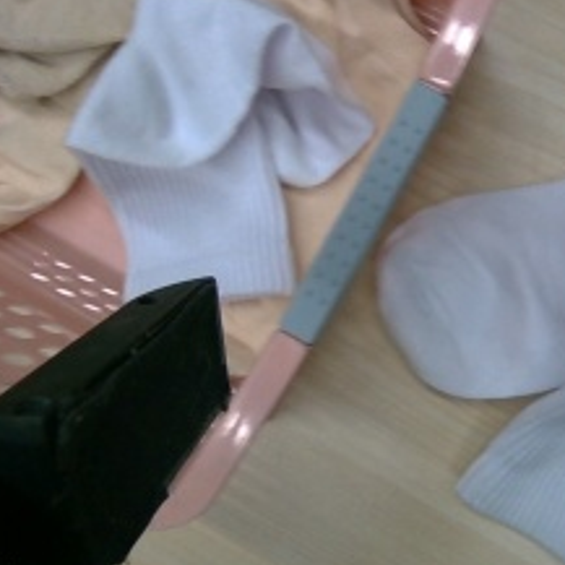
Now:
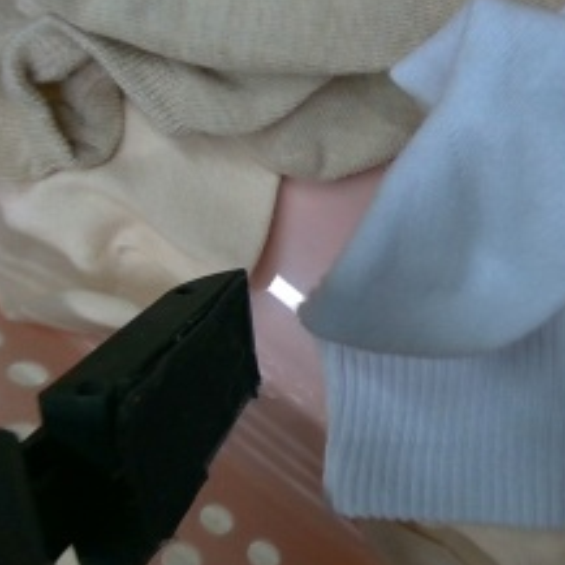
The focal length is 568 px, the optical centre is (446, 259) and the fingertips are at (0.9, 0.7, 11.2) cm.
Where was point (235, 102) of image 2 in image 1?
[50, 73]
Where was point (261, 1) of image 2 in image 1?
[54, 13]
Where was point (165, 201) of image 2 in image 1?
[18, 142]
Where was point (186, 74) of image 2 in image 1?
[20, 60]
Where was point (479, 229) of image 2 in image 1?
[168, 100]
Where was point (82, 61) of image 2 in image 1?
out of view
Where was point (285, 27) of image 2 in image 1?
[67, 23]
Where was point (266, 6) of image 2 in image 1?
[57, 15]
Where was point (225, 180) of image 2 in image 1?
[55, 128]
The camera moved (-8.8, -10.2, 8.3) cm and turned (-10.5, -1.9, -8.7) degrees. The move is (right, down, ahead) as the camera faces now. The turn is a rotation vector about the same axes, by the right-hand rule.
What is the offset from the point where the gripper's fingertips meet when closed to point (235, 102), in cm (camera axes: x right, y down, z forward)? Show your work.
Same point in image 1: (50, 73)
Lens distortion: small
With the camera's turn undone = (50, 73) rotated by (10.5, 1.9, 8.7) degrees = (86, -108)
Parallax in y = -108 − 102 = -210 px
Pixels from centre = -108 − 259 = -367 px
Depth = (focal length × move down − pixels from centre × move ahead) ÷ parallax = (568 × (-10.2) − (-367) × 8.3) ÷ (-210) = (-5793.6 − (-3046.1)) ÷ (-210) = -2747.5 ÷ (-210) = 13.1 cm
Right of the camera = (x − centre x) × depth ÷ focal length = (235 − 446) × 13.1 ÷ 568 = -4.9 cm
Down from the camera = (y − centre y) × depth ÷ focal length = (102 − 259) × 13.1 ÷ 568 = -3.6 cm
Offset = (right, down, depth) − fingertips = (-4.9, -3.6, 13.1) − (0.9, 0.7, 11.2) = (-5.8, -4.3, 1.9) cm
Would the fingertips close on that exact spot? no
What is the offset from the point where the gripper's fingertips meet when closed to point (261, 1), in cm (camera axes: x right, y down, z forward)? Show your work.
Same point in image 1: (54, 13)
Lens distortion: small
With the camera's turn undone = (54, 13) rotated by (10.5, 1.9, 8.7) degrees = (92, -179)
Parallax in y = -179 − 1 = -180 px
Pixels from centre = -179 − 259 = -438 px
Depth = (focal length × move down − pixels from centre × move ahead) ÷ parallax = (568 × (-10.2) − (-438) × 8.3) ÷ (-180) = (-5793.6 − (-3635.4)) ÷ (-180) = -2158.2 ÷ (-180) = 12.0 cm
Right of the camera = (x − centre x) × depth ÷ focal length = (261 − 446) × 12.0 ÷ 568 = -3.9 cm
Down from the camera = (y − centre y) × depth ÷ focal length = (1 − 259) × 12.0 ÷ 568 = -5.5 cm
Offset = (right, down, depth) − fingertips = (-3.9, -5.5, 12.0) − (0.9, 0.7, 11.2) = (-4.8, -6.2, 0.8) cm
Would the fingertips close on that exact spot? no
